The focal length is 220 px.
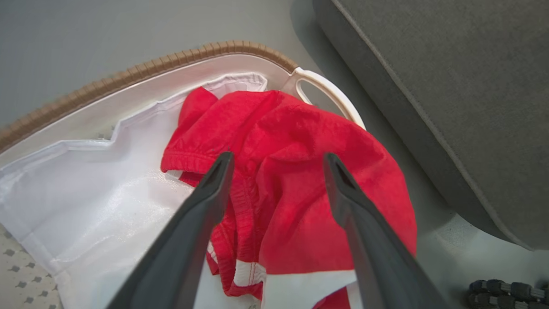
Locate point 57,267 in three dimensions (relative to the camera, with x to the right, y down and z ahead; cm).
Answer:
(-18.6, 9.8, 18.1)

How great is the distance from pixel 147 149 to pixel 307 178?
16.2cm

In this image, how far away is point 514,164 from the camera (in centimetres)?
24.5

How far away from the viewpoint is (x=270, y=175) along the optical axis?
0.664ft

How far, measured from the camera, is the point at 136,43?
326 millimetres

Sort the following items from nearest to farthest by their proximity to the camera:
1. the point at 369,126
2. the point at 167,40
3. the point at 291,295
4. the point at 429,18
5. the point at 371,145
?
1. the point at 291,295
2. the point at 371,145
3. the point at 429,18
4. the point at 167,40
5. the point at 369,126

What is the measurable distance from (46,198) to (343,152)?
0.789 ft

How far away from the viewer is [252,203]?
7.94 inches

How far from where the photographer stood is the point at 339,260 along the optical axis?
0.141 meters

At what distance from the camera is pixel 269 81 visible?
229mm

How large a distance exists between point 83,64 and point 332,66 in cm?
41.0

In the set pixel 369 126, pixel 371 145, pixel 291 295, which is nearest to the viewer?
pixel 291 295

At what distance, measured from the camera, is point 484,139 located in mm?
257

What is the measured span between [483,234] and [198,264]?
0.569 meters

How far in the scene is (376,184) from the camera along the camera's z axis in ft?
0.594

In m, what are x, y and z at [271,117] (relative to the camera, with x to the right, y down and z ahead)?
(-0.002, -0.036, 0.208)

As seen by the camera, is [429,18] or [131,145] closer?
[131,145]

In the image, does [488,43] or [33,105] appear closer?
[488,43]

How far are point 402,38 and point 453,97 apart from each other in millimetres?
95

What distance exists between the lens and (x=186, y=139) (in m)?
0.197

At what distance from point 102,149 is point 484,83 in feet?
1.264

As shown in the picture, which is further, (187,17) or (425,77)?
(187,17)

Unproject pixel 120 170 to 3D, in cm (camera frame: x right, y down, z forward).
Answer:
(-14.8, 1.5, 21.0)
